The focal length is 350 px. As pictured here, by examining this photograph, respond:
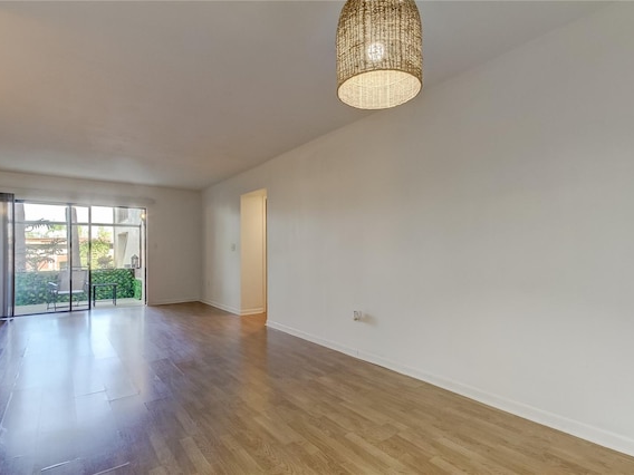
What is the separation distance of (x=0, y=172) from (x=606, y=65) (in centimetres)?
865

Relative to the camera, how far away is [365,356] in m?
3.82

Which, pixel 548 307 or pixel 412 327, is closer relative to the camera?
pixel 548 307

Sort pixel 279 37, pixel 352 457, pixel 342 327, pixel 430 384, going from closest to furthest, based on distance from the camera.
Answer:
1. pixel 352 457
2. pixel 279 37
3. pixel 430 384
4. pixel 342 327

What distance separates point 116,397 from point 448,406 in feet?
8.83

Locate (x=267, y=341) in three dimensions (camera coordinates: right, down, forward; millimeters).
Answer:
(-662, 1402, 4682)

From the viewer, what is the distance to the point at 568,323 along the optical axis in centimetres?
227

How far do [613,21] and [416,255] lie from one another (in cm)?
212

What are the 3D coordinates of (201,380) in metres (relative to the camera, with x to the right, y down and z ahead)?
(-1.08, 1.35, 3.30)

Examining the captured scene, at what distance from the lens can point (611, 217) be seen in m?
2.10

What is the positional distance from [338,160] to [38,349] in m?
4.40

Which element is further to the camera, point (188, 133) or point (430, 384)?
point (188, 133)

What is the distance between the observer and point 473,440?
7.15ft

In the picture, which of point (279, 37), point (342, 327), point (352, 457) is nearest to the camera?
point (352, 457)

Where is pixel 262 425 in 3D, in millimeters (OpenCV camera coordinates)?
(-376, 1317, 2440)

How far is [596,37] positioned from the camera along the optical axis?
216cm

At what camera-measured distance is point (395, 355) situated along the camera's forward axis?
3.48 metres

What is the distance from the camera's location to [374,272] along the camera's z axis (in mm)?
3754

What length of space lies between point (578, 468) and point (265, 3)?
10.5 ft

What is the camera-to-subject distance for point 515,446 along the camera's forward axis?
82.8 inches

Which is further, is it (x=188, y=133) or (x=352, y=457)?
(x=188, y=133)

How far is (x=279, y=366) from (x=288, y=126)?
8.94ft

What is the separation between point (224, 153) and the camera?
524 centimetres
